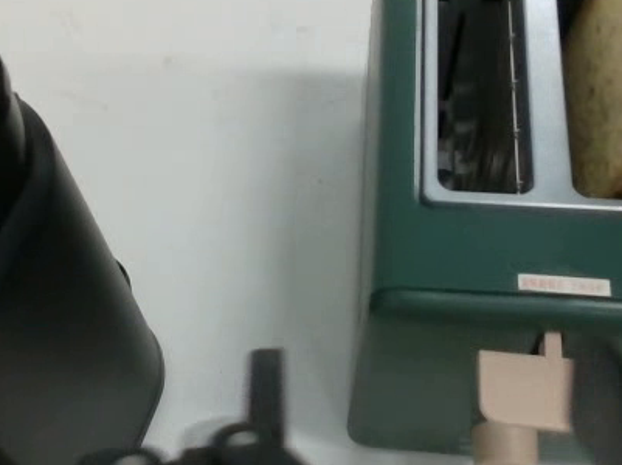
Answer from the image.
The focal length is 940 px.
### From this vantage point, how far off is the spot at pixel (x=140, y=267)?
508 mm

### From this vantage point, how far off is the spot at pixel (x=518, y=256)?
326 mm

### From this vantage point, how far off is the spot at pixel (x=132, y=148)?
553 mm

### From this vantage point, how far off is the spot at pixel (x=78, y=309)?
347 mm

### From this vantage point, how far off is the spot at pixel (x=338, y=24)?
604 mm

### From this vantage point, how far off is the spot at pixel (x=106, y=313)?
374 mm

